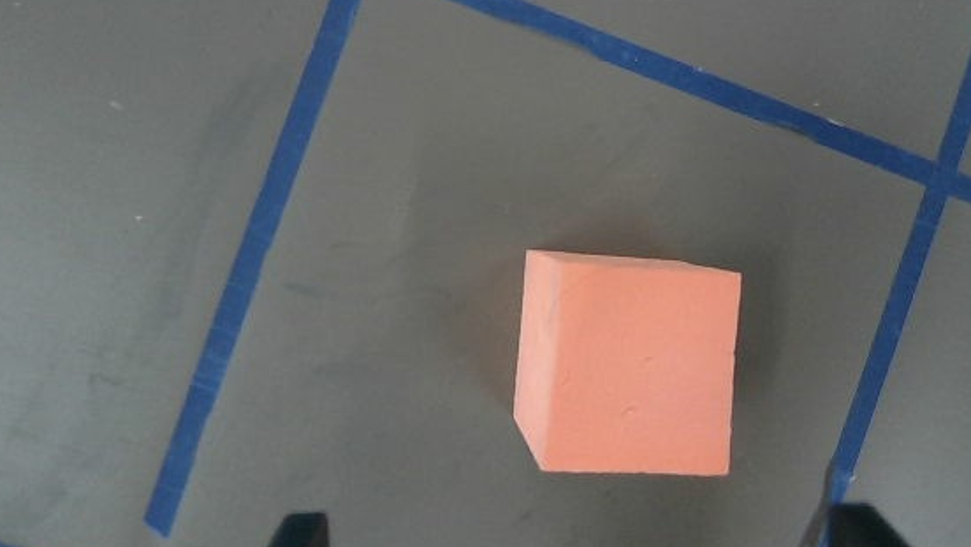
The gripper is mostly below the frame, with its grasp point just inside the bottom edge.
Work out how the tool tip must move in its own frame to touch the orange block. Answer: It needs 2.2 centimetres right, 1.7 centimetres up and 8.5 centimetres forward.
